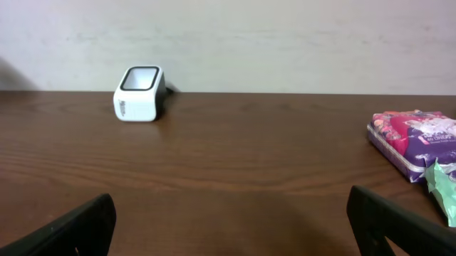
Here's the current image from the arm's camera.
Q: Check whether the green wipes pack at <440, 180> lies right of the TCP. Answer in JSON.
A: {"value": true}
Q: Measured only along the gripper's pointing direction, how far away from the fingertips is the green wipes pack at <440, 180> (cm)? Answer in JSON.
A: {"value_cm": 15.6}
